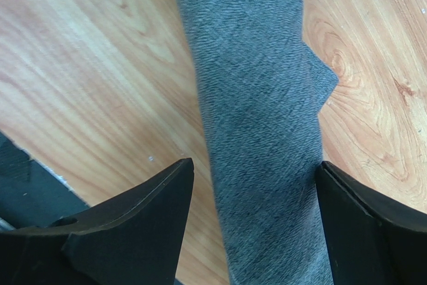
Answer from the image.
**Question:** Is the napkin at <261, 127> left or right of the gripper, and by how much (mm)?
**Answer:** right: 4 mm

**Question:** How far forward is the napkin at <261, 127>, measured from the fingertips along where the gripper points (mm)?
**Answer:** 6 mm

